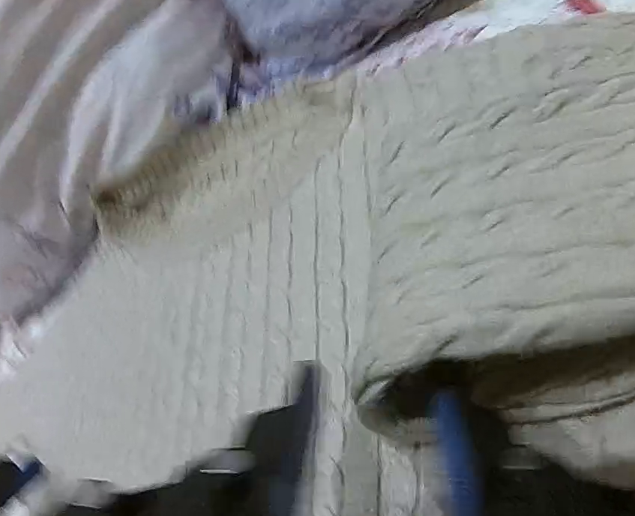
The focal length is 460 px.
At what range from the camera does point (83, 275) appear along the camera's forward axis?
0.453 metres

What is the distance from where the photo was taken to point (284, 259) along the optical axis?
23.2 centimetres

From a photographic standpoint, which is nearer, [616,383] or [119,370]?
[616,383]

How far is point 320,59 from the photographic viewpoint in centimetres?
29.1

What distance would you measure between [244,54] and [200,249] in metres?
0.139

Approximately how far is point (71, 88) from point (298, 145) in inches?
7.28

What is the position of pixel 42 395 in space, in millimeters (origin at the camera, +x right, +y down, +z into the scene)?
(-293, 141, 412)

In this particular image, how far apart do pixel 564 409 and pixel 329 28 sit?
25.1 centimetres

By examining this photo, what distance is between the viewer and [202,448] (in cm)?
20.7

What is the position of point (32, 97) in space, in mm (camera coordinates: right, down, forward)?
(-225, -122, 296)

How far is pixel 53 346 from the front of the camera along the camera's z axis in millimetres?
445

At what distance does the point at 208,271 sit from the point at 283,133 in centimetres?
9.8

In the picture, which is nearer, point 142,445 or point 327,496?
point 327,496

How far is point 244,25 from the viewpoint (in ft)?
0.975

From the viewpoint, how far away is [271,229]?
0.254 m

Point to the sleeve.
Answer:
(602, 235)

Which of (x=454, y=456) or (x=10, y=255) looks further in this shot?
(x=10, y=255)

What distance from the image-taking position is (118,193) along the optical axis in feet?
1.103
